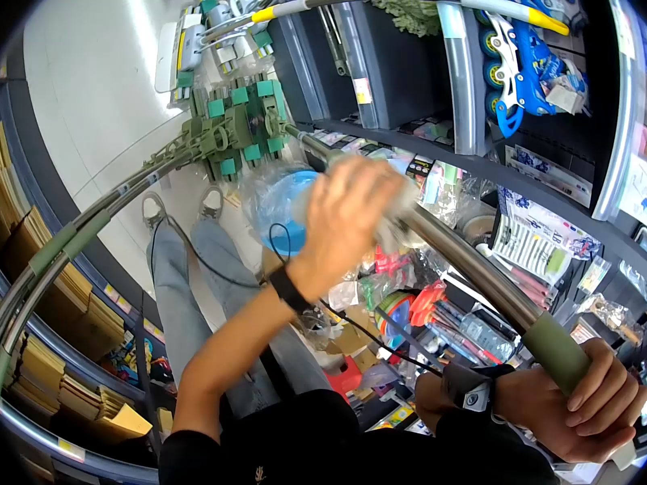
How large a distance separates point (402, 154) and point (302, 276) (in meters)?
0.424

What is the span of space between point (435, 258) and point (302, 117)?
782mm

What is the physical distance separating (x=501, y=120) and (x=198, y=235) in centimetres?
99.1

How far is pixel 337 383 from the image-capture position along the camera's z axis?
221.2 cm

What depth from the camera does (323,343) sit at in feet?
4.790

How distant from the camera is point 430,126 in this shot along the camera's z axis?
0.618 m

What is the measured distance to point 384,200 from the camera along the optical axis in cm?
23.8

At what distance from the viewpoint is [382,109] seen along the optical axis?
587 mm

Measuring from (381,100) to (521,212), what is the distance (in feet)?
1.481

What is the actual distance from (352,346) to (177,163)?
1542 millimetres

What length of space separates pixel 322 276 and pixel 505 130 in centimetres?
43.8

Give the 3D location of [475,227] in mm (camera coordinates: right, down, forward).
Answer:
(573, -57, 810)

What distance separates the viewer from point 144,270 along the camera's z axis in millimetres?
906

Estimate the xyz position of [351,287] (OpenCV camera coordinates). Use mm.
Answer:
(155, 245, 1343)

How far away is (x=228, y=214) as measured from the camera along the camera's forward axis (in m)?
1.239

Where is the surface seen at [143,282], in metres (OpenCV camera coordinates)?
(-0.825, 0.181, 0.907)

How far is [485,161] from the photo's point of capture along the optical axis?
38.1cm

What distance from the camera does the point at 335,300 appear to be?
133.4 centimetres
